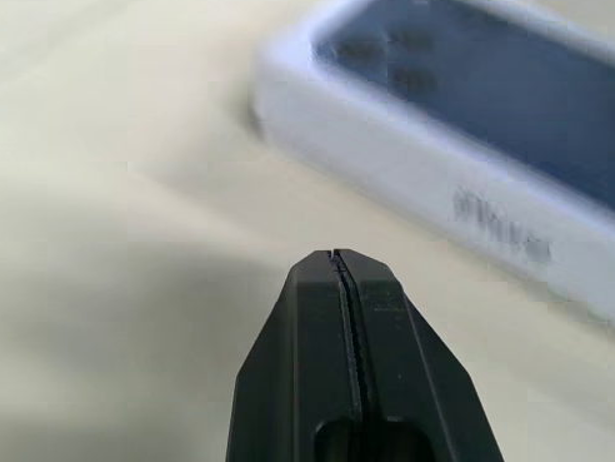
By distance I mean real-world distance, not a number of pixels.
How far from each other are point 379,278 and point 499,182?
6.5 cm

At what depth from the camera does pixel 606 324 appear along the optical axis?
14.1 cm

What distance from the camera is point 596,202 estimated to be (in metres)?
0.133

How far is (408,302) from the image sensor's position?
0.244 ft

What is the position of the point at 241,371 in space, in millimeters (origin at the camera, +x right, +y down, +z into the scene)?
(-9, 19, 67)

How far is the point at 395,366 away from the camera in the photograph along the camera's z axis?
0.062m

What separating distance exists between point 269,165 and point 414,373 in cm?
11.2

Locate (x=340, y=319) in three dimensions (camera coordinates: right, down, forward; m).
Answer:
(0.004, 0.012, 0.069)

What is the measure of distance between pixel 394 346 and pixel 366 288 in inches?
0.45

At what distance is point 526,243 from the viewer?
13.6 centimetres

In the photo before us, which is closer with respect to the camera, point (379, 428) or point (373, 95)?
point (379, 428)

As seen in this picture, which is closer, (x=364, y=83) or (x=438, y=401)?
(x=438, y=401)

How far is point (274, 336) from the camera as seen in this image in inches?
2.75

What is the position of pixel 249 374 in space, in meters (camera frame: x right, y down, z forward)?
(-0.008, 0.019, 0.065)

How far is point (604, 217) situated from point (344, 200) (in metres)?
0.071

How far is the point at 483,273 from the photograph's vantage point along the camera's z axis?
0.145 meters

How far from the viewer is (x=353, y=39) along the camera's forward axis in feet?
0.499

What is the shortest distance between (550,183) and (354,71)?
2.46 inches

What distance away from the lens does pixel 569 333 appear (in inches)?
5.46
